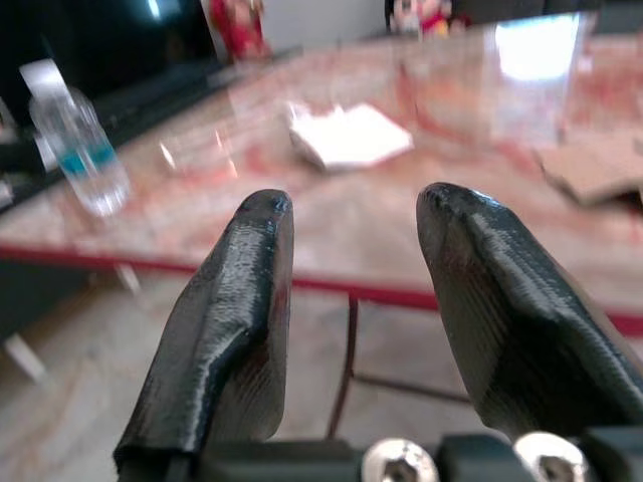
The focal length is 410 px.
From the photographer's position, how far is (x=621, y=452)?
0.052 metres

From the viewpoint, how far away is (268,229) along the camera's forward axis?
2.78 inches

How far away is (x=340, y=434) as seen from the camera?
0.832 meters

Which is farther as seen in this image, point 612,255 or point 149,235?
point 149,235

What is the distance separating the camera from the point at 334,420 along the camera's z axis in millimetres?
858

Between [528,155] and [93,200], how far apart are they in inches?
15.29

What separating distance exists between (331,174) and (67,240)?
266mm

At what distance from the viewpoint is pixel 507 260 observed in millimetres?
61

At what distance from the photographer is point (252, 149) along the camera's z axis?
0.488 meters

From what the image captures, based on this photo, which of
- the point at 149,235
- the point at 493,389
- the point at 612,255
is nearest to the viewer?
the point at 493,389

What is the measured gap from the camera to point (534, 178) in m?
0.323

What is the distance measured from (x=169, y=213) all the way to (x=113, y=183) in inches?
2.21

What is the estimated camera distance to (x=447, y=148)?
0.392m

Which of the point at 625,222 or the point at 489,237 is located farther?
the point at 625,222

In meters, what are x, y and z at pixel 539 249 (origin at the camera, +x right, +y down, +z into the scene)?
(0.035, 0.002, 0.064)

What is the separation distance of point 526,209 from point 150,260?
295 millimetres

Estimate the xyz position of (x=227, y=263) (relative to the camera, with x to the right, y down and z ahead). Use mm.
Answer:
(-14, 4, 62)

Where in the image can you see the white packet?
(348, 136)
